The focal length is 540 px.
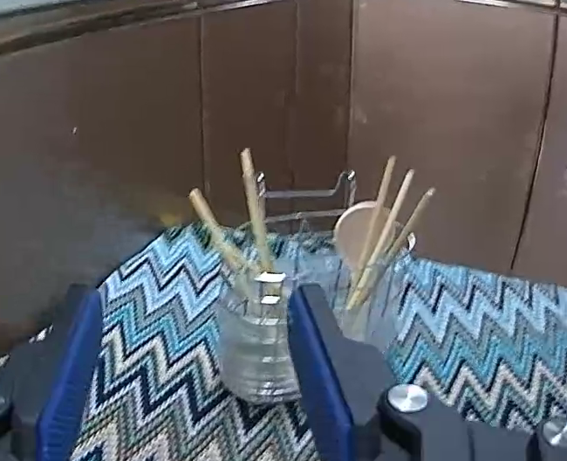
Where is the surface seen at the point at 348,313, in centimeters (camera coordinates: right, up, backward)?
(4.9, -6.1, -39.4)

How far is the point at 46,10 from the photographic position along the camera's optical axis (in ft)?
1.30

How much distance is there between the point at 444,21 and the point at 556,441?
1.10 m

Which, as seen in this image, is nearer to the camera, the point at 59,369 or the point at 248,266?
the point at 59,369

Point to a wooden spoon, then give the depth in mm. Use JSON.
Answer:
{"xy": [357, 235], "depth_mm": 419}

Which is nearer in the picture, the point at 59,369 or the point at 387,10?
the point at 59,369

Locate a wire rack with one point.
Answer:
(304, 202)

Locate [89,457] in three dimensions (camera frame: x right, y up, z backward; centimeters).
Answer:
(-13.6, -17.4, -35.7)

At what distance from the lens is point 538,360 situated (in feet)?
1.54

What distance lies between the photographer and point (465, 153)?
114.0 cm

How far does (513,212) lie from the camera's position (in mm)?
1147

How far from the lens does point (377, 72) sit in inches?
45.14

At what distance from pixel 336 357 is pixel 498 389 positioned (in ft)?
1.32

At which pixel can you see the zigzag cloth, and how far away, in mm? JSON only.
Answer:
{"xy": [509, 354], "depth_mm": 477}

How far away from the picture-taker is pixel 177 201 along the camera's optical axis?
66.2 cm

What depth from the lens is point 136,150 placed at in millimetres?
562

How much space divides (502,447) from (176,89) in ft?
1.90

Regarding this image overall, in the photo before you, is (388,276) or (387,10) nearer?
(388,276)

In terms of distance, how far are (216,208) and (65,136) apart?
32.5cm

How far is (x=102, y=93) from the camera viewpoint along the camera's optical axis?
490 mm
